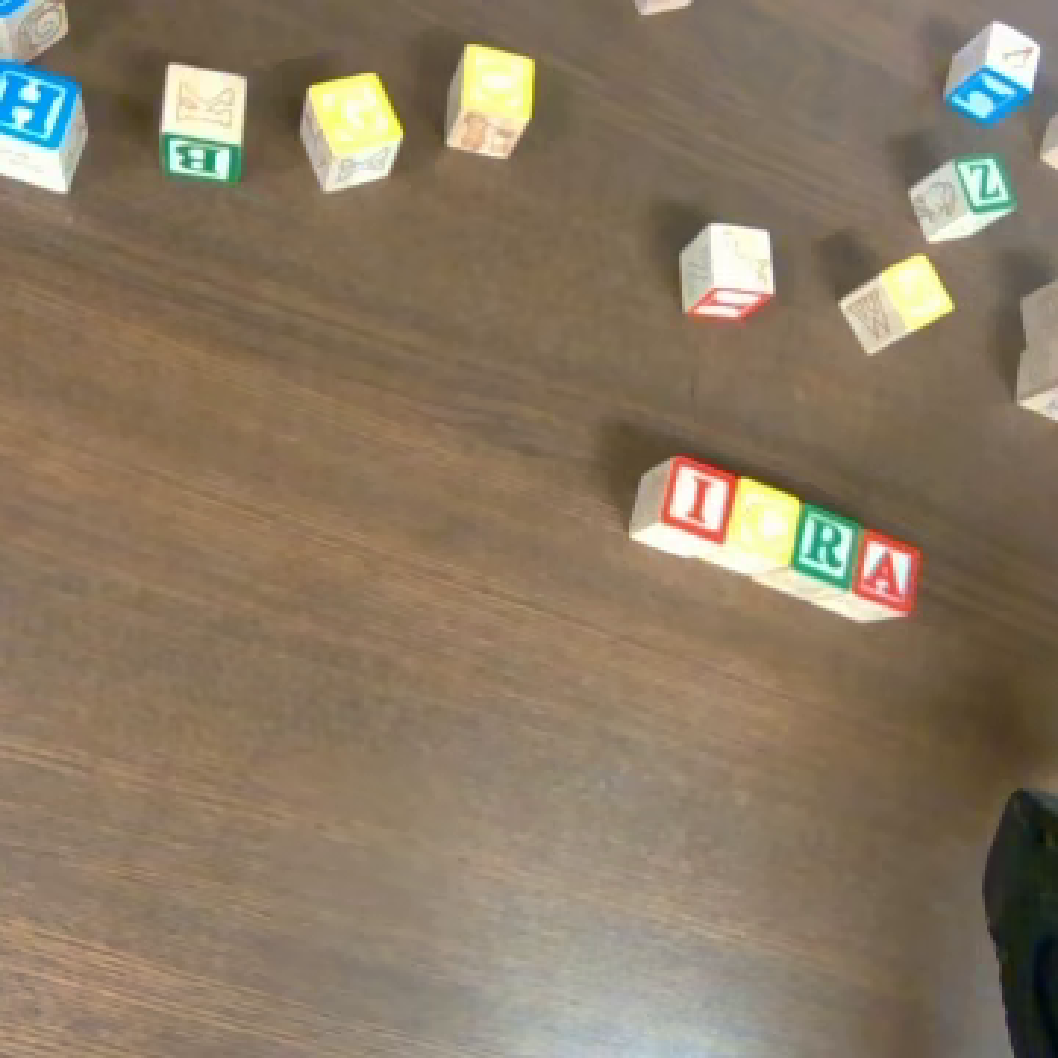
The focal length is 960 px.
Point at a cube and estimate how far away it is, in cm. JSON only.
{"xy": [997, 63], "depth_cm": 48.5}
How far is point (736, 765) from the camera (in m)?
0.40
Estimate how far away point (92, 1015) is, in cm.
32.3
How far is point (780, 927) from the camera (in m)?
0.39
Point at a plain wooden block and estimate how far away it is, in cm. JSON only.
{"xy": [730, 289], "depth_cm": 41.6}
